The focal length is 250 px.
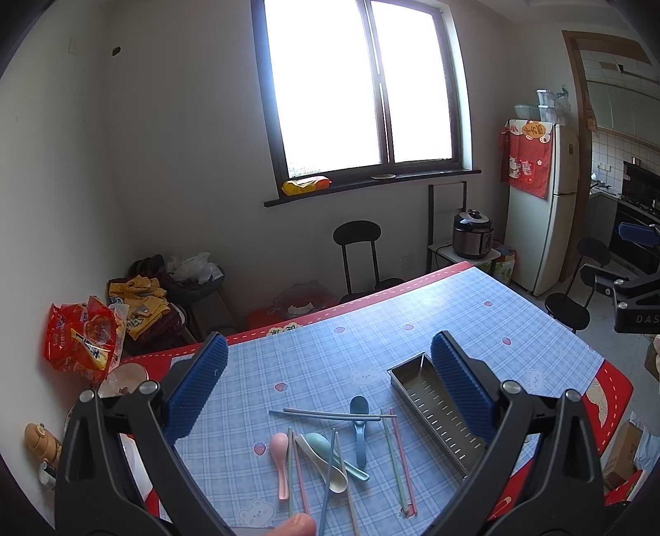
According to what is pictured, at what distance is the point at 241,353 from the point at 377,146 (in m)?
1.417

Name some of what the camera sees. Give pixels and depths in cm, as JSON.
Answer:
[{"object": "grey-blue chopsticks", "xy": [330, 415], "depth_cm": 42.7}, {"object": "teal spoon", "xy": [334, 452], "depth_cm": 35.9}]

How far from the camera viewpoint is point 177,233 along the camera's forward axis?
115.1 centimetres

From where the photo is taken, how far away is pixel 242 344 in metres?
0.650

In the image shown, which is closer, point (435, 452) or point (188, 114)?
point (435, 452)

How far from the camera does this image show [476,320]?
0.603 metres

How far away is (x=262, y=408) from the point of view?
0.465 metres

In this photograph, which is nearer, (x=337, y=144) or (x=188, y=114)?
(x=188, y=114)

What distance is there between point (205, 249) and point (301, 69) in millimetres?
1146

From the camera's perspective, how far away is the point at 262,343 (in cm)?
65.1

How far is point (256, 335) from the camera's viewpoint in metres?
0.682

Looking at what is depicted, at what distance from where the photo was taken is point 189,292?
3.218ft

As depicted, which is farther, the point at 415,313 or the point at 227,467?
the point at 415,313

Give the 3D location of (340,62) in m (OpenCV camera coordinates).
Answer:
(0.059, -1.206, 1.163)

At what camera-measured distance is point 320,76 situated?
1.177m

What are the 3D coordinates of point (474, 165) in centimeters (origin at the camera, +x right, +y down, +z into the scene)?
(110.7, -76.2, 162.3)

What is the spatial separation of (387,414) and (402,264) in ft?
4.584

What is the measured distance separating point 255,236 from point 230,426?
1.031m
